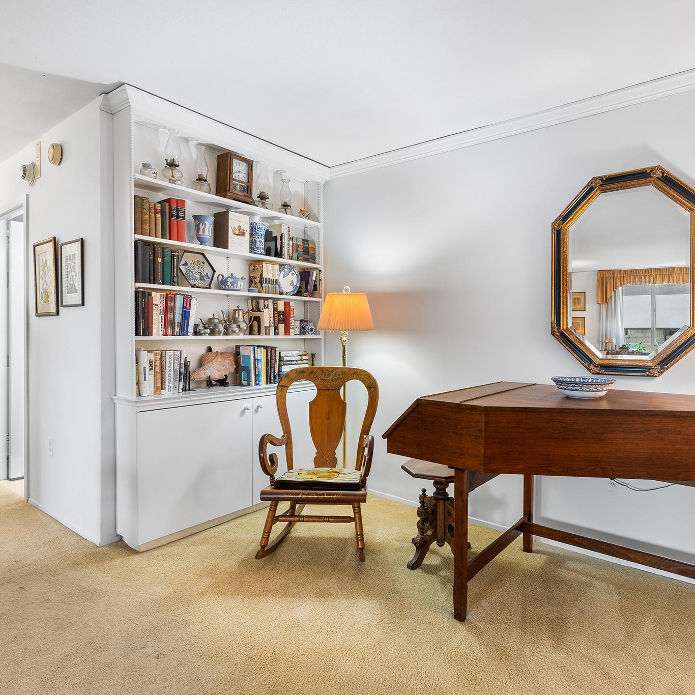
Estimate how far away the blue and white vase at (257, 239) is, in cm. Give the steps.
Edge pixels: (259, 221), (255, 254)
Real size ~ 22.9 cm
Size in the image = sqrt((259 - 255)**2 + (254 - 221)**2) = 33 px
Focal length ~ 490 px
Distance = focal length * real size / size in the image = 490 * 22.9 / 33 = 340.0 cm
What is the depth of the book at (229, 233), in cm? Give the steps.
Edge pixels: (230, 211), (230, 250)
Real size ~ 26.4 cm
Size in the image = 250 - 211 = 39 px
Distance = focal length * real size / size in the image = 490 * 26.4 / 39 = 331.7 cm
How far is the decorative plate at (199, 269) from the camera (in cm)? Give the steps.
Edge pixels: (197, 252), (197, 287)
Real size ~ 23.1 cm
Size in the image = 287 - 252 = 35 px
Distance = focal length * real size / size in the image = 490 * 23.1 / 35 = 323.4 cm
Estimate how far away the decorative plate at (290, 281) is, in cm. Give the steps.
Edge pixels: (289, 264), (289, 295)
Real size ~ 23.4 cm
Size in the image = 295 - 264 = 31 px
Distance = focal length * real size / size in the image = 490 * 23.4 / 31 = 369.9 cm
